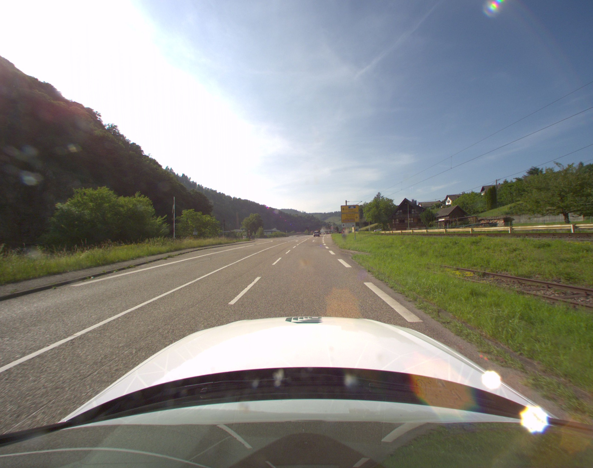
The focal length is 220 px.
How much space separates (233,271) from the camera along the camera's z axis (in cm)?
837

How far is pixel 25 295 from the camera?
17.0 ft

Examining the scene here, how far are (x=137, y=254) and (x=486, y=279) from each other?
54.6 ft

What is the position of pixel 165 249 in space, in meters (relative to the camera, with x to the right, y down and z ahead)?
(-10.31, 1.25, 16.99)

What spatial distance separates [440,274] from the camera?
20.8 ft

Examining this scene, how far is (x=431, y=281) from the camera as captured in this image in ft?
17.8

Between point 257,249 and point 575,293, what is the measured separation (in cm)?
1655

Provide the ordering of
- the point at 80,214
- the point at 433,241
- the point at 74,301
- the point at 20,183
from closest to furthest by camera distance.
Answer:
the point at 74,301, the point at 433,241, the point at 80,214, the point at 20,183

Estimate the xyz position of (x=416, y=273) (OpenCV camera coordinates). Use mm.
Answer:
(3564, 1241, 6840)

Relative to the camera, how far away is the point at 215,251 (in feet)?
57.1

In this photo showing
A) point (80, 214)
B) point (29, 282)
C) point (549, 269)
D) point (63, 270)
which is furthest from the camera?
point (80, 214)

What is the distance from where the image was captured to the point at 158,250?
52.4 feet

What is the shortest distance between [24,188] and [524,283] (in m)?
97.0

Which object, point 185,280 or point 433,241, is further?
point 433,241

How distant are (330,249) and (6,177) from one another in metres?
88.2

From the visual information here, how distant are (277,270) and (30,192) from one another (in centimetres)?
8954

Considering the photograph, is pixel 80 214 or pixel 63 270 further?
pixel 80 214

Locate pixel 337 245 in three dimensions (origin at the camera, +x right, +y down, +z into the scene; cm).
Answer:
(398, 132, 2390)

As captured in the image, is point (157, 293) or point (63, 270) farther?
point (63, 270)

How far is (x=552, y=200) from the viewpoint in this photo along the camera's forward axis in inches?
866

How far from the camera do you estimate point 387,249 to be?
15.1 m

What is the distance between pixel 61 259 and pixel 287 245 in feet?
57.5

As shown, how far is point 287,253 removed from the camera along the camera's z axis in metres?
15.7
